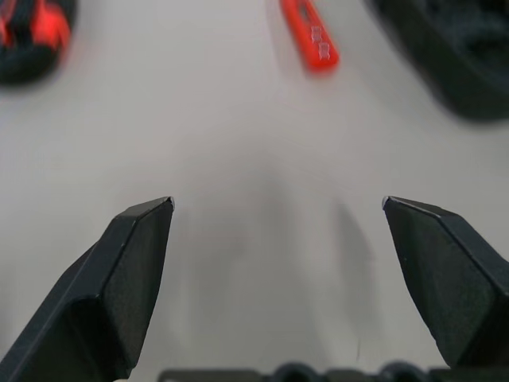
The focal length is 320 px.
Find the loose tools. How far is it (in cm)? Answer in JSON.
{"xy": [310, 40], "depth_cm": 17.3}
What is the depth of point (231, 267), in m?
0.13
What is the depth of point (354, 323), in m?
0.13
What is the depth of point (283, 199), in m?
0.15
